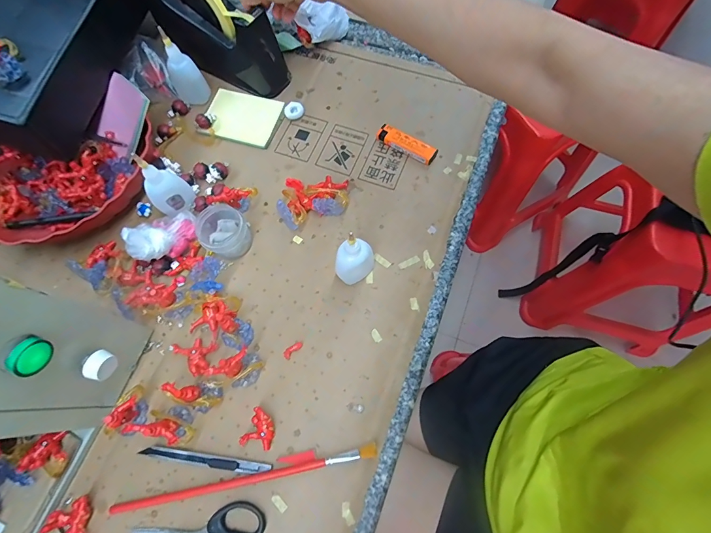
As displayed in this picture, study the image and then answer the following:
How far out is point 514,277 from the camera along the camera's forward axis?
3.982 feet

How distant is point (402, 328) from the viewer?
40.5 cm

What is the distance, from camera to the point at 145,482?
36.4 cm

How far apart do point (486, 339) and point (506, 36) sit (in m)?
0.99

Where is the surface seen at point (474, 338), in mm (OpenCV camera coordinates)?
(366, 223, 1126)

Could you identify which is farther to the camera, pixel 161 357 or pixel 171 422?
pixel 161 357

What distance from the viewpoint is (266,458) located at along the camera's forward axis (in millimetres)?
365

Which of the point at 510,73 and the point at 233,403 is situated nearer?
the point at 510,73

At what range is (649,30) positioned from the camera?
114.4cm

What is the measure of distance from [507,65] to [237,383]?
1.274 ft

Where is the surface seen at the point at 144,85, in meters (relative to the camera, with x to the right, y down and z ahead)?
(-0.294, -0.253, 0.508)

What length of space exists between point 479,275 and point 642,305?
54.9 centimetres

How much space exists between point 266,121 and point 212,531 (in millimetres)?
479

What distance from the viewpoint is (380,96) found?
51.4cm

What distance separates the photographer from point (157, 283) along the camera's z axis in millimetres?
431

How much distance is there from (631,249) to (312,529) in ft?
2.47

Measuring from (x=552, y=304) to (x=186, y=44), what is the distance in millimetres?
1055

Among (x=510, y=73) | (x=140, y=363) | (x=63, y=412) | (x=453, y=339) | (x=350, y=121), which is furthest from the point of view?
(x=453, y=339)

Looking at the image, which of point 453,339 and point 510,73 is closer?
point 510,73

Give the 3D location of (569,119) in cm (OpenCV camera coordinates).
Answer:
(15.3, -10.5, 26.0)

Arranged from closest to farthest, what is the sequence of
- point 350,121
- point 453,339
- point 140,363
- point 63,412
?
point 63,412 → point 140,363 → point 350,121 → point 453,339

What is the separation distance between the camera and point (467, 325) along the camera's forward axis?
113.8cm

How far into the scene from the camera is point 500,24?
0.899ft
